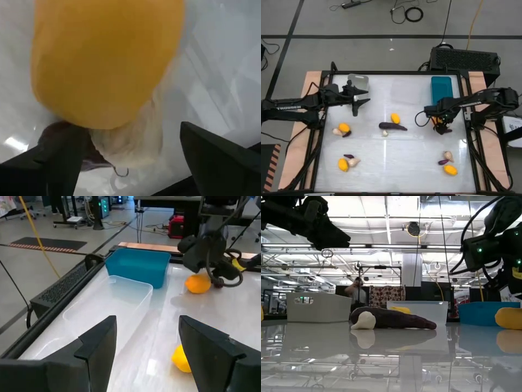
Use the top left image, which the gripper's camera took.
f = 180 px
Compute the left/right, up/down and forward/back components of the move to the yellow-orange fruit near <107, 56>, in the hand frame. (Unit: cm) A rough figure will do. Say it as you would aloud.
one centimetre left / five centimetres up / four centimetres back
